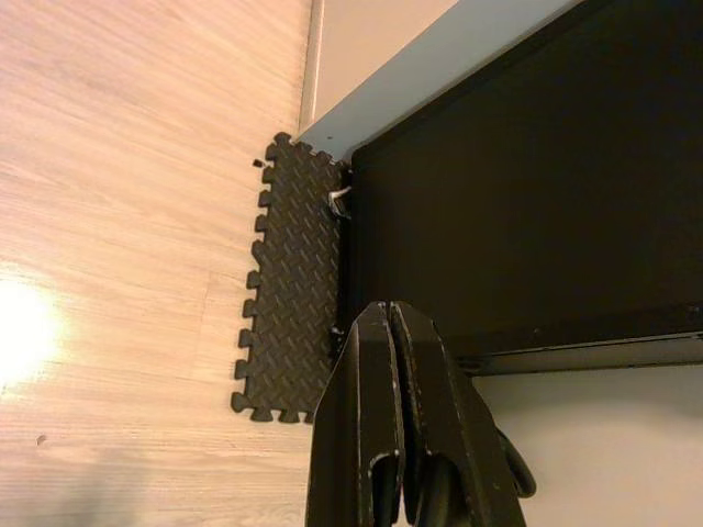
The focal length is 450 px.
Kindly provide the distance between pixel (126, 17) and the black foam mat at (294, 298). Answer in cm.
Best guess: 60.3cm.
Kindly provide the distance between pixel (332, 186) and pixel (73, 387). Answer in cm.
Best guess: 60.8cm.
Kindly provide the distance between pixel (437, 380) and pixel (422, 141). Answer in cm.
Best guess: 77.7cm.
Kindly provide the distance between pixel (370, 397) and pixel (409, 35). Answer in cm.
Best guess: 76.5cm.
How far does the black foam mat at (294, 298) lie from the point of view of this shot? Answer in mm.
Depth: 855mm.
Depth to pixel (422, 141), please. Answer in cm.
I'd say 80.9cm.
